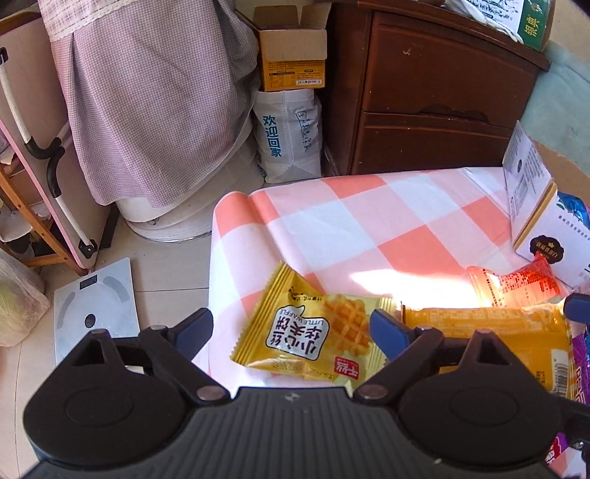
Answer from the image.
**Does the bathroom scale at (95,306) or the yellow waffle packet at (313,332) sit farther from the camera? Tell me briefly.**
The bathroom scale, by depth.

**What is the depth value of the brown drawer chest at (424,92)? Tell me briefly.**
I'd say 396 mm.

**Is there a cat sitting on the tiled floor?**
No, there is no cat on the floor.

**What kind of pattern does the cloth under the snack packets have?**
Pink and white checks

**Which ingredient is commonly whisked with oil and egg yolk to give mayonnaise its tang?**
Vinegar or lemon juice

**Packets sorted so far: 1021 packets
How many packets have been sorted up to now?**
So far, 1021 packets have been sorted.

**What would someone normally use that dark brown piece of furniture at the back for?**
It is normally used for storing things such as clothes or household items in its drawers.

